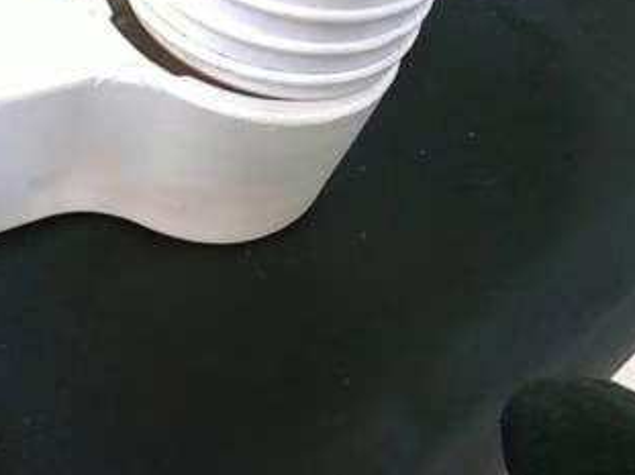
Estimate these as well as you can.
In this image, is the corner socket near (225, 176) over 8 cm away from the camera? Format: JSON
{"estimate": true}
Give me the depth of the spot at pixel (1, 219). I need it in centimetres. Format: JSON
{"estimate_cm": 17.2}
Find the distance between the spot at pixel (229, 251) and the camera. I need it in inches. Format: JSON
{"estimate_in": 7.9}
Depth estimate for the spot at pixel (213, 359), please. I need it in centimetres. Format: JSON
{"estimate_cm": 18.2}
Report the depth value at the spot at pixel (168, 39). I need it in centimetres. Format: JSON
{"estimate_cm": 15.2}
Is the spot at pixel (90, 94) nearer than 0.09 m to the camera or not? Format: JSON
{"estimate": false}
